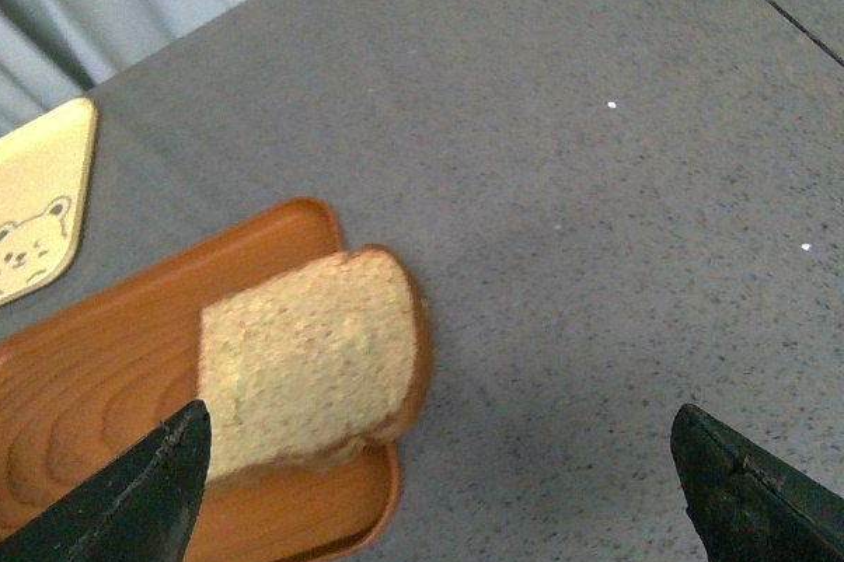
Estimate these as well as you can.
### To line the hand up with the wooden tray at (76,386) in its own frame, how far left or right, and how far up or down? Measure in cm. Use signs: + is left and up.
22.8, -17.6

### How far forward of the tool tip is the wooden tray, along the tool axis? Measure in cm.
22.2

